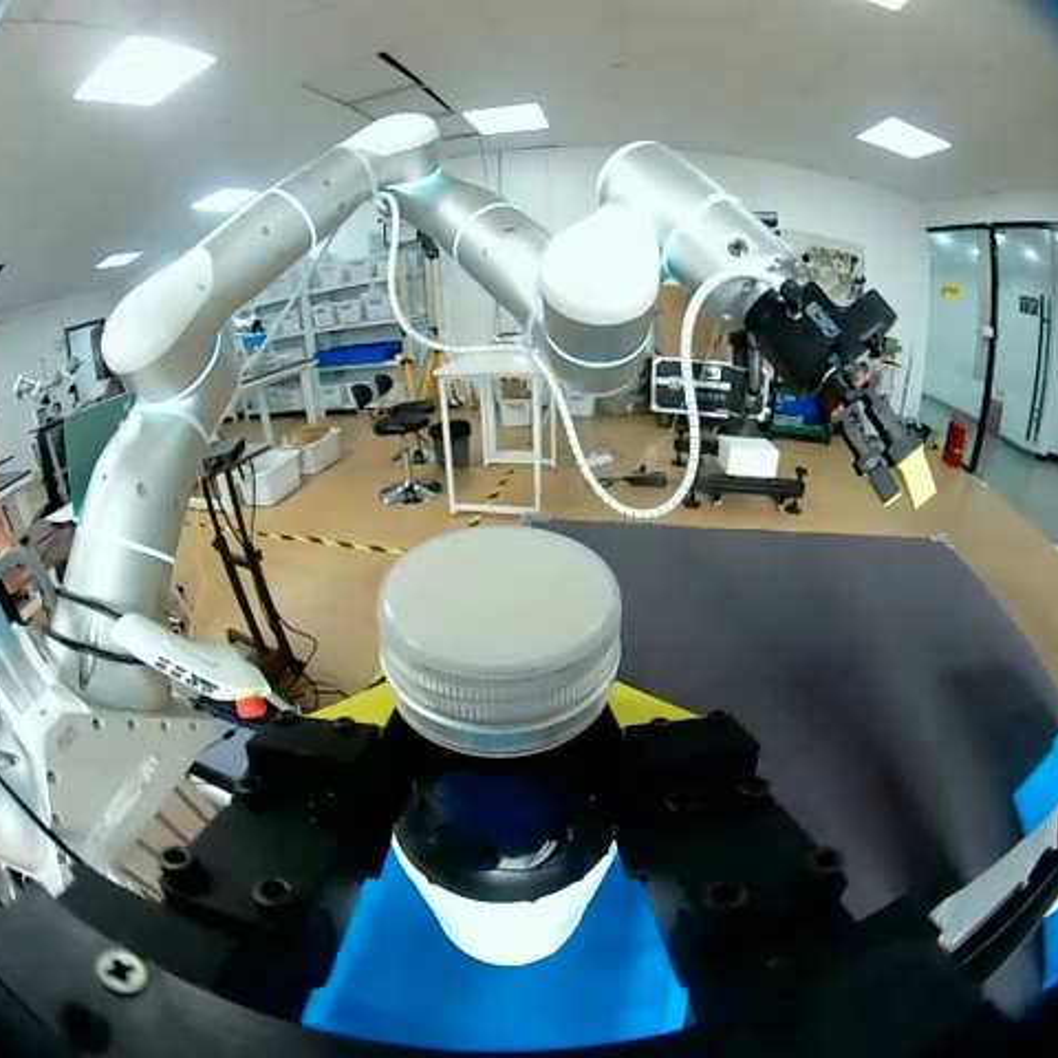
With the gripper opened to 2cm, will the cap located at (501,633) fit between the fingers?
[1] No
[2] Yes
1
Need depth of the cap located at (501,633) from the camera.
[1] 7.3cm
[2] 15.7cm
1
